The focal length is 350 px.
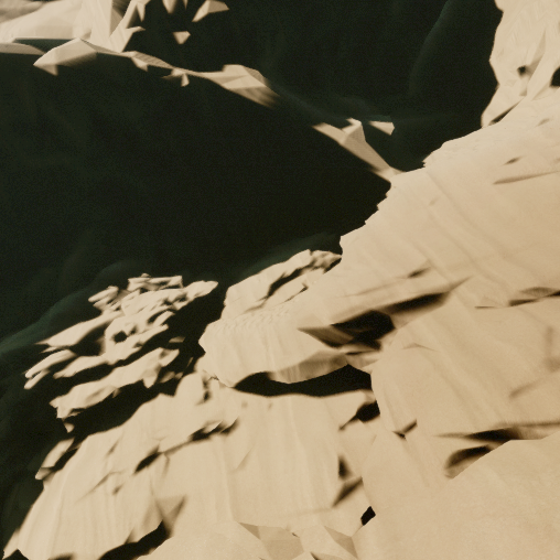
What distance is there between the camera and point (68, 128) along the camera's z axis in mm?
16080

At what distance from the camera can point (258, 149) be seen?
56.5 feet

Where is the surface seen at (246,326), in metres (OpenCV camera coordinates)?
(-1.21, 1.59, 12.24)

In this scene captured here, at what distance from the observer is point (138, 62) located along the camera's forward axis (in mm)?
16351

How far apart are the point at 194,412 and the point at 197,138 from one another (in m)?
13.4

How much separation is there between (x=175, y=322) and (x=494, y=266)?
10608 millimetres

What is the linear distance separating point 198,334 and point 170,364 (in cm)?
180

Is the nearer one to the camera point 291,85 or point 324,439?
point 324,439

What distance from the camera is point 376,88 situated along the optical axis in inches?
879

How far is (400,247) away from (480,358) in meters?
3.71

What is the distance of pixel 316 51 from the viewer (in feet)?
67.5

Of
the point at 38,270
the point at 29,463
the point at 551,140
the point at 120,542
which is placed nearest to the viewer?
the point at 120,542

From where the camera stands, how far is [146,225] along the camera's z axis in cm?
1801

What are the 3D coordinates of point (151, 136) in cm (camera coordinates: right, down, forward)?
(-658, -735, 1716)

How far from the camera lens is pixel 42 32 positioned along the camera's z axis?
21.7 meters

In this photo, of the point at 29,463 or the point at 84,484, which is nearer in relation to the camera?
the point at 84,484

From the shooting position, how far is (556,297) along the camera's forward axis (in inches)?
331

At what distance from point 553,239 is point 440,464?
5.96 metres

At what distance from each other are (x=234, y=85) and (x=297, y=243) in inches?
332

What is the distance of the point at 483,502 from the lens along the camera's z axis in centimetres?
425

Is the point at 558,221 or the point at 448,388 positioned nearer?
the point at 448,388

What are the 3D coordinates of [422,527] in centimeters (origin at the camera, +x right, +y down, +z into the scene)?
(169, 296, 455)

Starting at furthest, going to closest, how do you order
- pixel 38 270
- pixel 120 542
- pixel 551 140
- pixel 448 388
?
pixel 38 270, pixel 551 140, pixel 120 542, pixel 448 388
